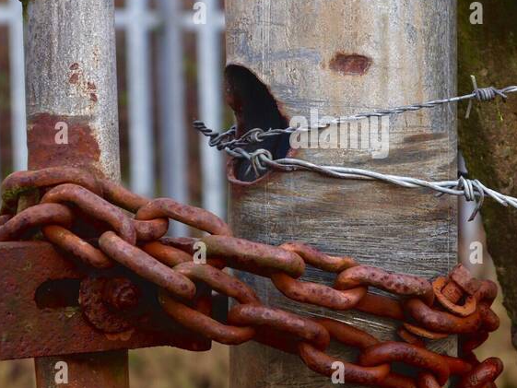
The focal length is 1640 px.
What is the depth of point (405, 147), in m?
0.882
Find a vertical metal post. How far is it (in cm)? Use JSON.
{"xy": [71, 111], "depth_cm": 85.1}
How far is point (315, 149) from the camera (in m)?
0.873
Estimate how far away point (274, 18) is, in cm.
87.1
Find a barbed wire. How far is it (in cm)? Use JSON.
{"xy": [505, 91], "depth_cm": 95.1}
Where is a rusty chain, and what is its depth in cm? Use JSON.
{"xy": [238, 306], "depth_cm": 84.1}
